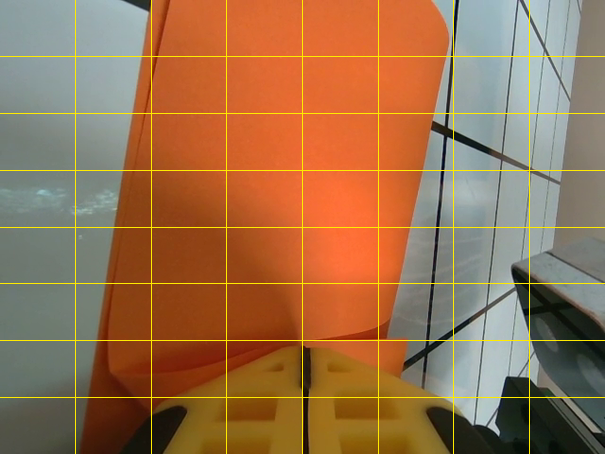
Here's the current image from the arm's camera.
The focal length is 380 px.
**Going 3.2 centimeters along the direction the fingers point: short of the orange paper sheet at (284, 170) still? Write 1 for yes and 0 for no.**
0

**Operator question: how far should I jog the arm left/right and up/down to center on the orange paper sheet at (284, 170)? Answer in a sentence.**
The alignment correction needed for the orange paper sheet at (284, 170) in the gripper frame is 0.5 centimeters to the left and 4.5 centimeters up.

